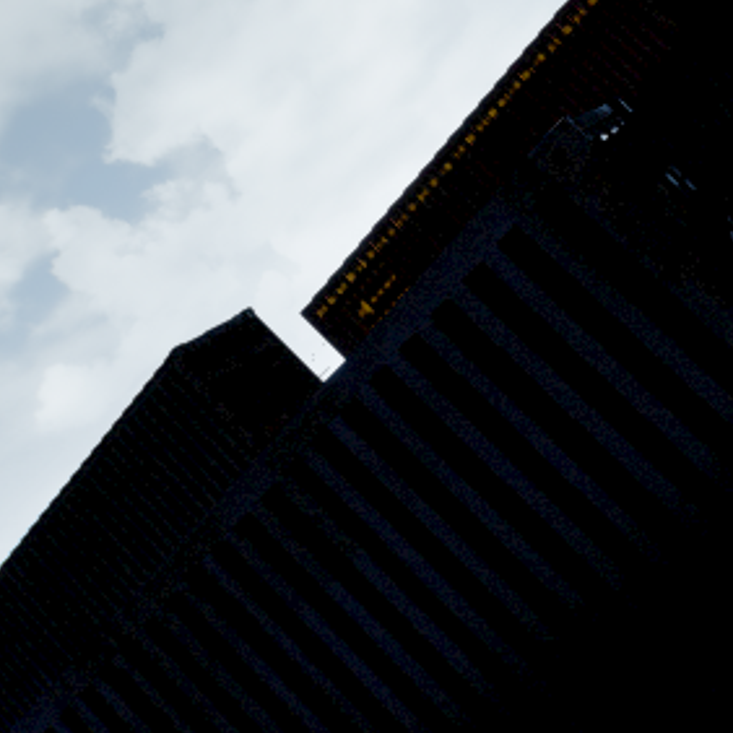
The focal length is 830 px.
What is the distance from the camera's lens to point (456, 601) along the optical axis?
542 cm

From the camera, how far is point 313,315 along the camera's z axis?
23.3 m

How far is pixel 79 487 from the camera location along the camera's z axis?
1755cm

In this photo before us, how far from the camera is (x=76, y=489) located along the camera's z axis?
57.8 feet

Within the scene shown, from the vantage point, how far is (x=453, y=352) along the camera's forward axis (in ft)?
15.9

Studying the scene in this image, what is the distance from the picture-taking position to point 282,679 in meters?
6.17
